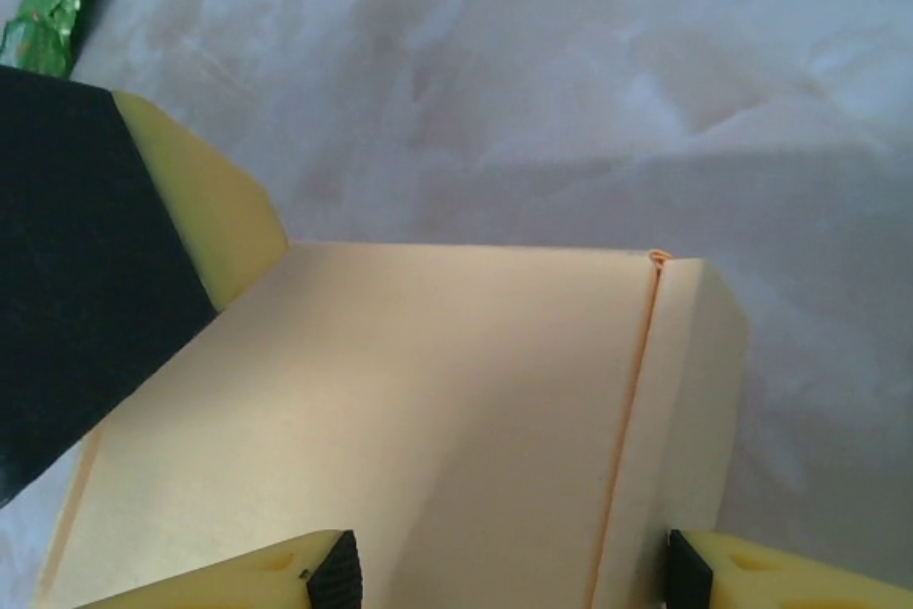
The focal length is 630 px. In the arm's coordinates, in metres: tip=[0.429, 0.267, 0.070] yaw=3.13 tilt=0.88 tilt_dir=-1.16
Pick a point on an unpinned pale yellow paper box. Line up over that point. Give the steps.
Unpinned pale yellow paper box: at (511, 415)
Going straight down, the gripper lands at: (515, 562)
Error right in the image ≈ 0.001 m
Error up in the image ≈ 0.022 m
Image right, in the arm's axes = (cos(yaw), sin(yaw)) = (cos(3.13), sin(3.13)) = (-1.000, 0.012)
Image up, in the arm's axes = (-sin(yaw), cos(yaw)) = (-0.012, -1.000)
Move = error right * image right + error up * image up = 0.001 * (-1.000, 0.012) + 0.022 * (-0.012, -1.000) = (-0.001, -0.022) m
Target = tip + move = (0.429, 0.267) + (-0.001, -0.022) = (0.428, 0.245) m
Length of the move = sqrt((-0.001)^2 + (-0.022)^2) = 0.022 m
Already lined up (within 0.02 m)? 0.022 >= 0.02, so no
